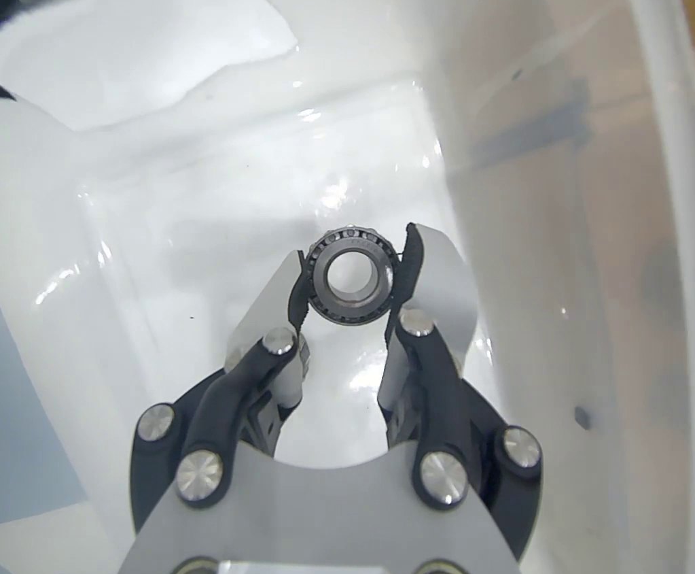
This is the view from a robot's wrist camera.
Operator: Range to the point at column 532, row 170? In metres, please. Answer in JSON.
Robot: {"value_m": 0.106}
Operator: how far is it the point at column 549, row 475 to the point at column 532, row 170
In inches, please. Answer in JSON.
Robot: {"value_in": 5.9}
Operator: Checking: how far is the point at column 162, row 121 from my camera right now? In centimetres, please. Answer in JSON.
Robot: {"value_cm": 11.9}
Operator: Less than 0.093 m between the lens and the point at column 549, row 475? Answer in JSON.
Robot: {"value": false}
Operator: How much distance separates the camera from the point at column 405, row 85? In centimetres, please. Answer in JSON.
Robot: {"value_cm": 14.0}
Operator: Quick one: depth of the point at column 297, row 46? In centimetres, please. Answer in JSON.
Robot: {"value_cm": 9.3}
